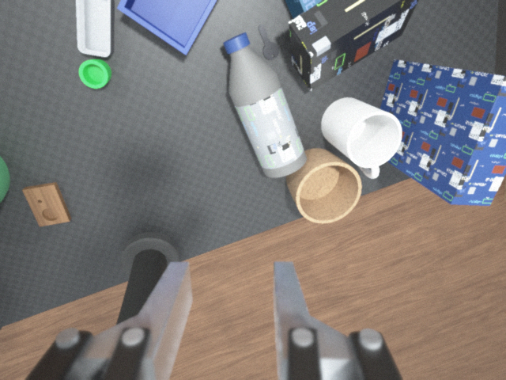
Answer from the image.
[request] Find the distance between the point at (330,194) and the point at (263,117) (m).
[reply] 0.194 m
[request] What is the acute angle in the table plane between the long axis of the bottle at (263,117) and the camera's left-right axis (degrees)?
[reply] 67 degrees
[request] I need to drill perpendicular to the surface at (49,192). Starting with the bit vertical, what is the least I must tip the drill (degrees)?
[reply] 0 degrees
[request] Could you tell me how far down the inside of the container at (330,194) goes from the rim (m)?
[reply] 0.061 m
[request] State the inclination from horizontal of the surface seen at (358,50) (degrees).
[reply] 52 degrees
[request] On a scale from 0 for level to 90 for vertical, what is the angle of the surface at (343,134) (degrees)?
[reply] 90 degrees
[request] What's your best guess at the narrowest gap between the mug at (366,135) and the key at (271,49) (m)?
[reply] 0.107 m
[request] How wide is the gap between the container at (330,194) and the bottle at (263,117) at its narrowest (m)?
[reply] 0.006 m
